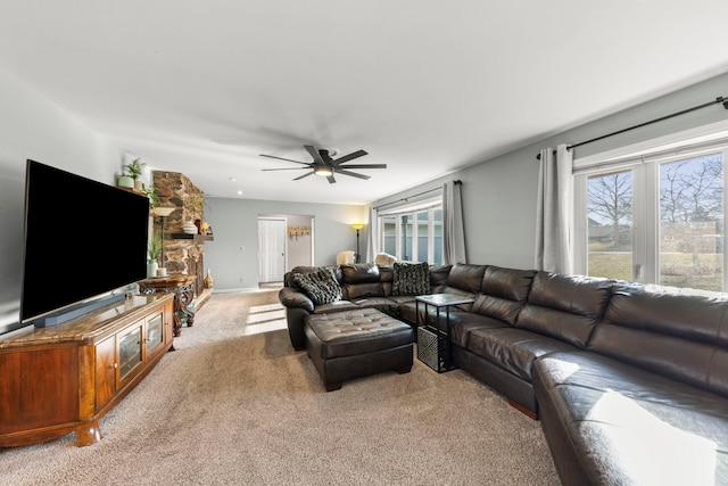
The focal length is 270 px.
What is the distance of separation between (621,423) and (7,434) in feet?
10.4

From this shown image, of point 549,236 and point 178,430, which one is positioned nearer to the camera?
point 178,430

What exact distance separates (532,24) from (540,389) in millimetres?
2017

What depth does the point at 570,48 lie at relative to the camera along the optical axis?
162 cm

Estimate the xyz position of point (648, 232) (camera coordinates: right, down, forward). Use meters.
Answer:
(2.47, -0.09, 2.36)

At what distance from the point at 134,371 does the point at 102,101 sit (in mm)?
2204

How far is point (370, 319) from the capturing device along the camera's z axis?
2.85 metres

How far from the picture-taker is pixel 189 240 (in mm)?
4902

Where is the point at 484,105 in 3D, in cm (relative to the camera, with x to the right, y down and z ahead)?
(103, -118, 233)

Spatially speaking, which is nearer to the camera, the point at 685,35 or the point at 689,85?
the point at 685,35

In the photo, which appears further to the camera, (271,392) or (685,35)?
(271,392)

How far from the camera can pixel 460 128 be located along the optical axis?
2.81 m

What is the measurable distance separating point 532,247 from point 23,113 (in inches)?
186

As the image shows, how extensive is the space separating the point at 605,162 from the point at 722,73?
2.72 ft

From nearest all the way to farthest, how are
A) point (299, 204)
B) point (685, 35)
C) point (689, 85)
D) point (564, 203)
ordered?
point (685, 35) < point (689, 85) < point (564, 203) < point (299, 204)

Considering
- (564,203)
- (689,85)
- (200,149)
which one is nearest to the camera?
(689,85)

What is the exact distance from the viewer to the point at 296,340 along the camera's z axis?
10.1 feet

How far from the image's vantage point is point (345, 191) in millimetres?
6250

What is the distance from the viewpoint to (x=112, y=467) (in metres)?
1.50

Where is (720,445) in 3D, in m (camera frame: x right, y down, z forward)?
(1.33, 0.76, 1.02)

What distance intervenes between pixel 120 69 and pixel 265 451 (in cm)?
261

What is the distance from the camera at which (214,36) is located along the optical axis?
1.52 meters

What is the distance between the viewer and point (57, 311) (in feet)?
6.50
